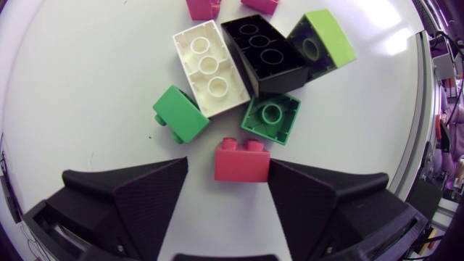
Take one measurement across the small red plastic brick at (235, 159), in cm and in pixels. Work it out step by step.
Real size ≈ 3.2 cm
Edge pixels: (214, 158), (269, 162)
Size in pixels = √((269 - 214)² + (162 - 158)²) = 55 px
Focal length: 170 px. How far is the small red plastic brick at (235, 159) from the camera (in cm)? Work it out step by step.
Distance = focal length × real size / size in pixels = 170 × 3.2 / 55 = 9.9 cm
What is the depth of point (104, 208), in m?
0.040
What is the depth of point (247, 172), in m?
0.091
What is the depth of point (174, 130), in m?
0.092
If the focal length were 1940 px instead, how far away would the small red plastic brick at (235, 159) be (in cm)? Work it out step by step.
Distance = focal length × real size / size in pixels = 1940 × 3.2 / 55 = 112.9 cm
